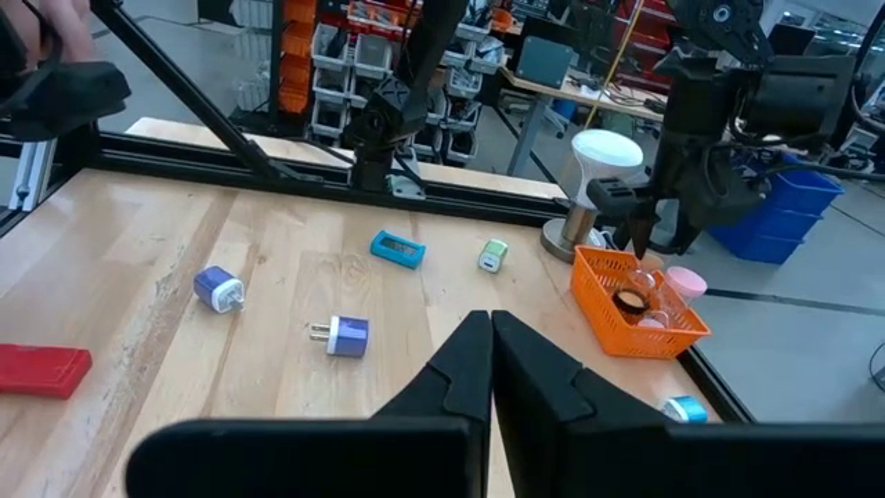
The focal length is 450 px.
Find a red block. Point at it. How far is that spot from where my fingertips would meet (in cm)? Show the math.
Where the fingertips would meet: at (488, 327), depth: about 10.9 cm
Red block: at (42, 371), depth: about 31.6 cm
Ahead = object depth - fingertip depth = 31.6 - 10.9 = 20.7 cm
Right of the fingertips: about -29.7 cm
Down from the fingertips: about 6.8 cm
Total distance = sqrt(ahead^2 + right^2 + down^2) = sqrt(20.7^2 + (-29.7)^2 + 6.8^2) = 36.8 cm
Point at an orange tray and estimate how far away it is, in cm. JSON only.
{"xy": [661, 340], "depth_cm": 49.2}
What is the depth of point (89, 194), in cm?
51.9
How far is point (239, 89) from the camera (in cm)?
255.3
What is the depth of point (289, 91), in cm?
243.7
